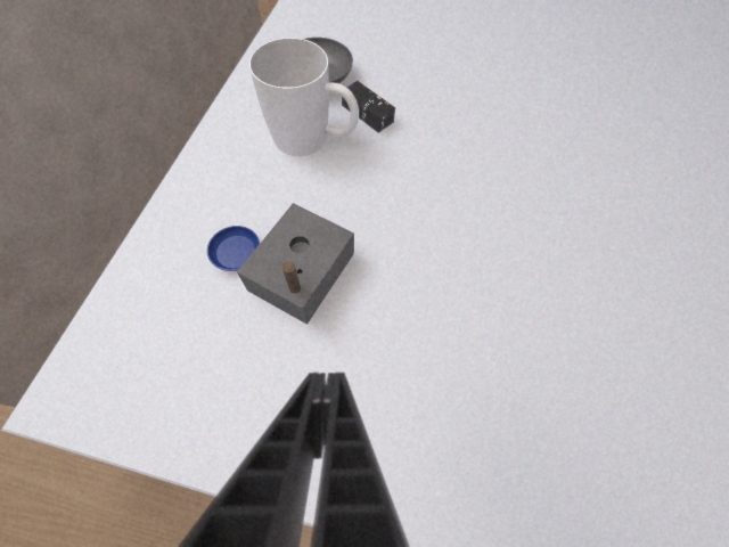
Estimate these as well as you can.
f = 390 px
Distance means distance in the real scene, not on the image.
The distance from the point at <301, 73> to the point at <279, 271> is 10 in.
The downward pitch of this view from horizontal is 63°.
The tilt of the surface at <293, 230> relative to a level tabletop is 1°.
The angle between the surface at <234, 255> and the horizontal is 0°.
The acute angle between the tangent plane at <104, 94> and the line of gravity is 0°.
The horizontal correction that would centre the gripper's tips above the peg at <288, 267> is 5 in.
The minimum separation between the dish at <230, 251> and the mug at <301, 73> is 5 in.
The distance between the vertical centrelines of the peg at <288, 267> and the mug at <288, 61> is 9 in.
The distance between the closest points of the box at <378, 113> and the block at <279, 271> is 7 in.
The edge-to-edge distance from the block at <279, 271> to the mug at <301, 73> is 4 in.
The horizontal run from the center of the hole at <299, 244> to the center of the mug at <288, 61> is 7 in.
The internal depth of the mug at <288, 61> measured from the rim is 4 in.
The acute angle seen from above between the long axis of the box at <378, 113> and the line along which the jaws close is 46°.
